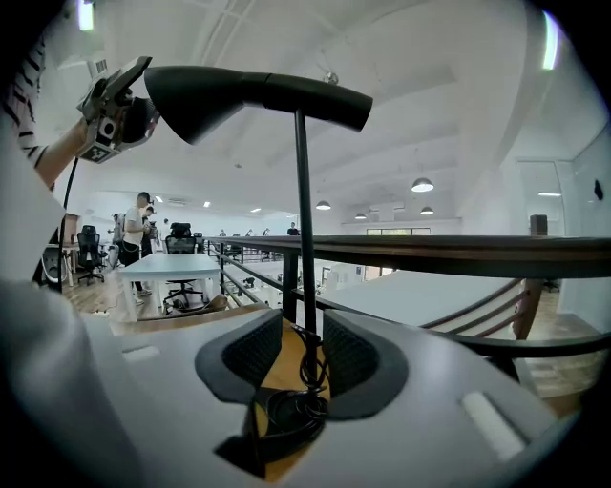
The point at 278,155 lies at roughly 396 centimetres from the camera.
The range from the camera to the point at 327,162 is 421 centimetres.
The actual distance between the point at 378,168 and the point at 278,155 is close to 314 centimetres.
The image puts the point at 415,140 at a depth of 258 centimetres.
